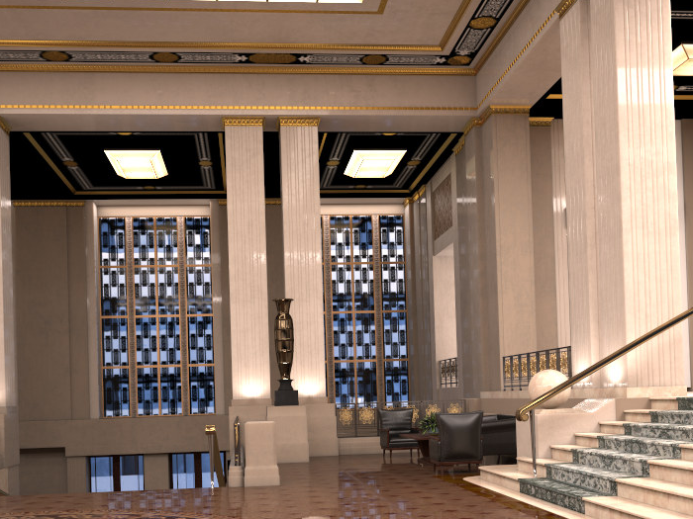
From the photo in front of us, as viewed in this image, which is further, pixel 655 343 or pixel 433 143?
pixel 433 143

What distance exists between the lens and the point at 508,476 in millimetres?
9473

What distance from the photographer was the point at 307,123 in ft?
55.5

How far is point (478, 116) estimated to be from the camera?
56.4 ft

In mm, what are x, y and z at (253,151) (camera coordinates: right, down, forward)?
(-1730, -1986, 16700)

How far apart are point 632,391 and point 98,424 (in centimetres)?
1525

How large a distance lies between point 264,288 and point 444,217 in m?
6.06

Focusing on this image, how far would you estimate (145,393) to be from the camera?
22.9m

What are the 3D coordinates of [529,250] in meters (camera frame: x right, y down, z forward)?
(3.36, -0.15, 16.28)

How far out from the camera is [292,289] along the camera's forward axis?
644 inches

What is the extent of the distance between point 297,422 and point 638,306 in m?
6.28

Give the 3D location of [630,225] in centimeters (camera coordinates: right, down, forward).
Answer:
(334, -38, 1047)

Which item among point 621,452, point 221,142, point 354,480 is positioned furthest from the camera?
point 221,142

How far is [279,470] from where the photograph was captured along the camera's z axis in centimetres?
1289

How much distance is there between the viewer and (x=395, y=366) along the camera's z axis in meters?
23.8

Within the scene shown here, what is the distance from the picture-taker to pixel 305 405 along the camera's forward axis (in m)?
14.5

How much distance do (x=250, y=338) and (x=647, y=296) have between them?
792cm

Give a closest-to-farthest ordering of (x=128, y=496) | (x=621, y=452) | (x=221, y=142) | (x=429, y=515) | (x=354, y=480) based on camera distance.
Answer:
(x=429, y=515) → (x=621, y=452) → (x=128, y=496) → (x=354, y=480) → (x=221, y=142)

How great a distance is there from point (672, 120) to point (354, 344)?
46.1 feet

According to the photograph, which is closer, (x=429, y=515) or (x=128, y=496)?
(x=429, y=515)

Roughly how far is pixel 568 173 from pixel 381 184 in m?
11.0

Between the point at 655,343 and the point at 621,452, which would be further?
the point at 655,343

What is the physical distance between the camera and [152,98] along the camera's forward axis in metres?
16.5
